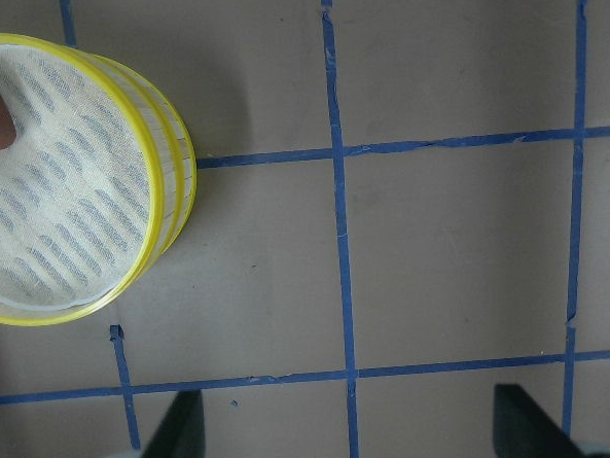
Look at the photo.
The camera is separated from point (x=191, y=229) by 0.488 m.
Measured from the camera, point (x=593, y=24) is 0.439 m away.
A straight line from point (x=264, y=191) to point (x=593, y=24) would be 0.347 m long.
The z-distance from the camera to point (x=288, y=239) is 0.489 m.
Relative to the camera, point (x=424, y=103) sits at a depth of 0.455 m.
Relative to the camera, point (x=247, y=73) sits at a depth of 0.455 m.
